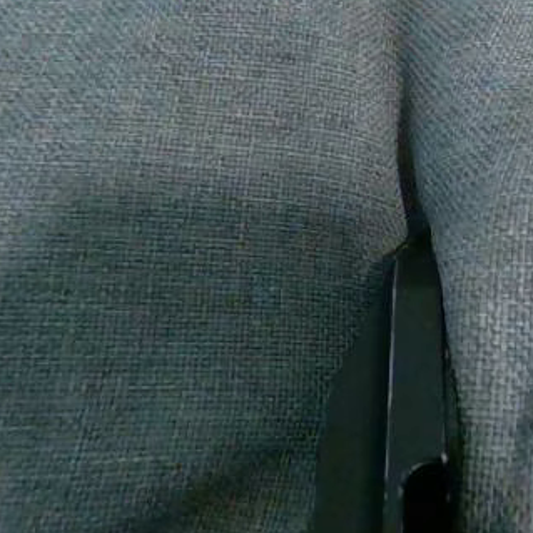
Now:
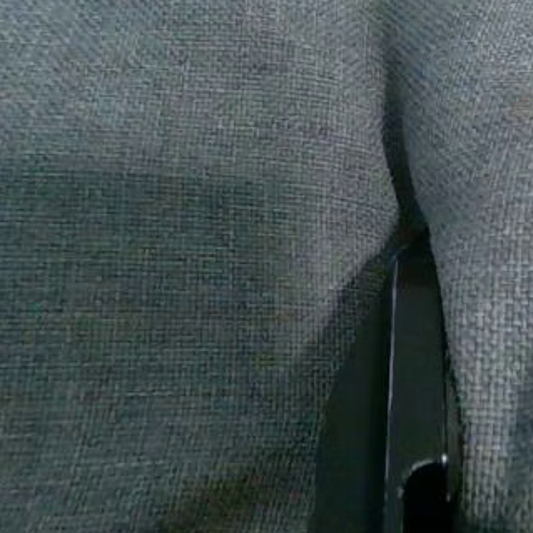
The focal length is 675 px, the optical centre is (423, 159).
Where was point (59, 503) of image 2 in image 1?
moved
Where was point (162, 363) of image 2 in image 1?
moved
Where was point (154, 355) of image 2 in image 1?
moved
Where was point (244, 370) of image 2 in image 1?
moved
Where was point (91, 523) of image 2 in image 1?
moved
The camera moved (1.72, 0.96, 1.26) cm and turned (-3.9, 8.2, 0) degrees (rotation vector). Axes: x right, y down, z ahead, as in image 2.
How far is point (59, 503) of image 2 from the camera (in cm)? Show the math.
Match in image 1: it moved, so can't triangulate
Depth ≈ 8.2 cm
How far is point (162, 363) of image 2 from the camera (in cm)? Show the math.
Match in image 1: it moved, so can't triangulate
Depth ≈ 8.8 cm
